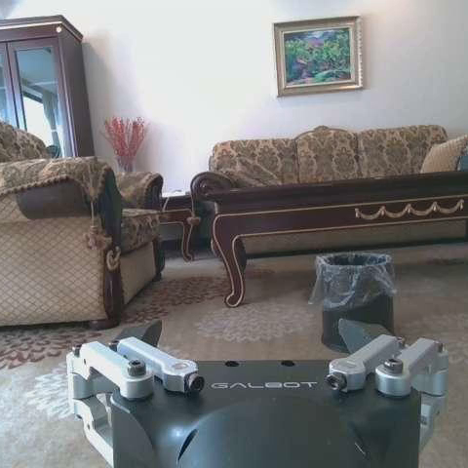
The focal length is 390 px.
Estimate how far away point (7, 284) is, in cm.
146.9
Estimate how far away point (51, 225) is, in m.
1.423
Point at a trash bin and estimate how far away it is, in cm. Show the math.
Position in the image: (354, 287)
Edges: (309, 302), (392, 302)
Apparent size = 392 - 309 = 83 px
Real size ≈ 23.3 cm
Depth = focal length · real size / apparent size = 390 · 23.3 / 83 = 109.5 cm
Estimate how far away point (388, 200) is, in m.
1.607
